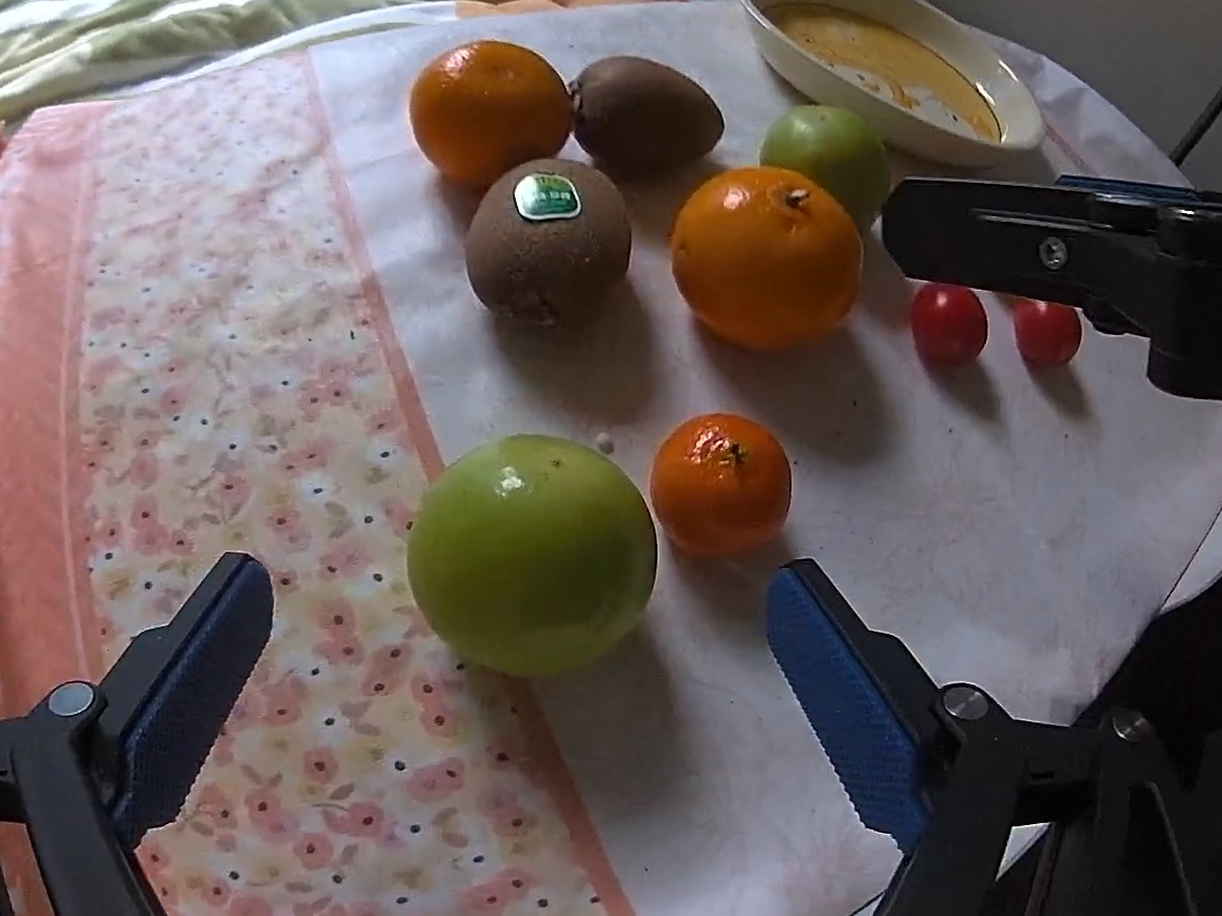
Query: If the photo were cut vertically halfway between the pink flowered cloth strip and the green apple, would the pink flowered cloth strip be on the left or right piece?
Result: Left
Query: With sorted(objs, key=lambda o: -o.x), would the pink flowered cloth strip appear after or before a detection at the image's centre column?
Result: After
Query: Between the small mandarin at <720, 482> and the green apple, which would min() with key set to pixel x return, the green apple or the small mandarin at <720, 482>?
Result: The green apple
